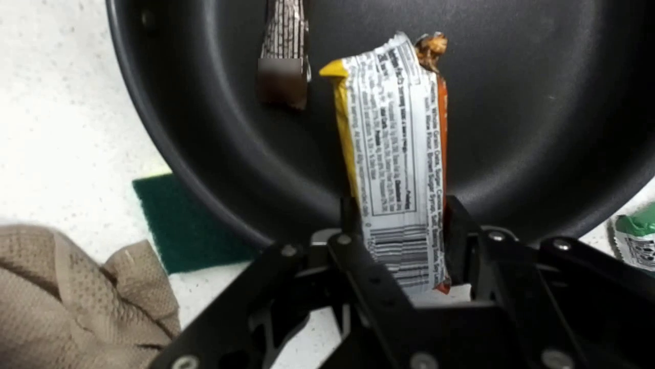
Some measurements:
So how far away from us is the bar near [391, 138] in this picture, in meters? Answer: 0.149 m
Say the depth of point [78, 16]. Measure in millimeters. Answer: 233 mm
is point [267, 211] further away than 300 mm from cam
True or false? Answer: false
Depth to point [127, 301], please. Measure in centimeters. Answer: 27.4 cm
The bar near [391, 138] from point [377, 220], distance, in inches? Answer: 1.4 in
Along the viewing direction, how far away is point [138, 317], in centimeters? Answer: 27.3 cm
